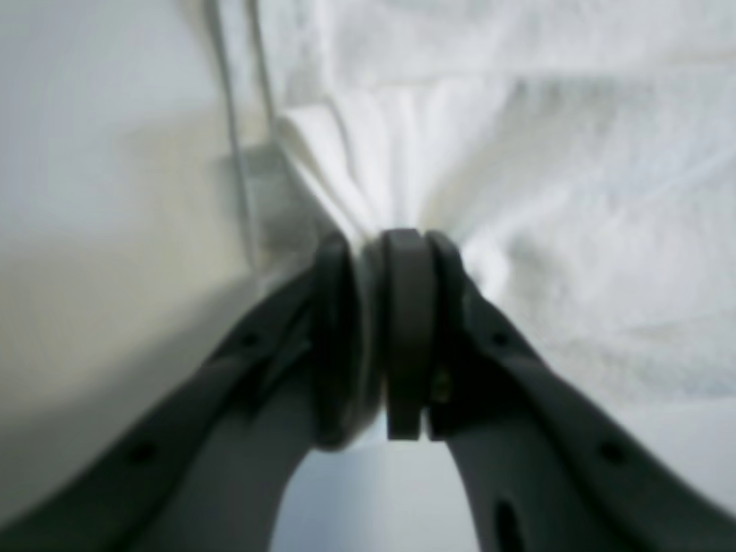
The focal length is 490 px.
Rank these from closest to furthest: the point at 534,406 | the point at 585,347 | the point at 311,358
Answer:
the point at 534,406 → the point at 311,358 → the point at 585,347

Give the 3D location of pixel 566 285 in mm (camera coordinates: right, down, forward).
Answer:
(48, 2, 115)

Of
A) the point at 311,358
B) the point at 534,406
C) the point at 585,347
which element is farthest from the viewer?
the point at 585,347

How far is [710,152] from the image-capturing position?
0.118 metres

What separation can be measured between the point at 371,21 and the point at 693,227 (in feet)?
0.311

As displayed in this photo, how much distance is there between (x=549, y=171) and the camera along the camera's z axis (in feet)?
0.379

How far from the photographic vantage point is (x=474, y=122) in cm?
12.0

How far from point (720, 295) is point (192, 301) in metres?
0.130

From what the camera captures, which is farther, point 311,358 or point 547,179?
point 547,179

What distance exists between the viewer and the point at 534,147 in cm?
11.8

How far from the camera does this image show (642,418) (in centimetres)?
11.4

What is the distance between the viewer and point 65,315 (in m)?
0.122

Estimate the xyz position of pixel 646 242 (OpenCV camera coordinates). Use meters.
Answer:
(0.068, -0.008, 0.117)

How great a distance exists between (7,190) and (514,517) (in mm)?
138

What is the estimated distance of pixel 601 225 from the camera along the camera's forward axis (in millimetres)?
117

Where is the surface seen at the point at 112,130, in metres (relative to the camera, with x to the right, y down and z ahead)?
(-0.064, -0.037, 0.125)

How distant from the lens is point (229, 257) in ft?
0.399

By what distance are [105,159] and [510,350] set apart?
4.26 inches

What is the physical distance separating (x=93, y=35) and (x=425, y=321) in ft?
0.372

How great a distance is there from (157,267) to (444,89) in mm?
83

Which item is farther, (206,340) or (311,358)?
(206,340)

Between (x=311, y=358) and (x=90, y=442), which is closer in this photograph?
(x=311, y=358)

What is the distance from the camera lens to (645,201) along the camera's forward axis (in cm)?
11.8
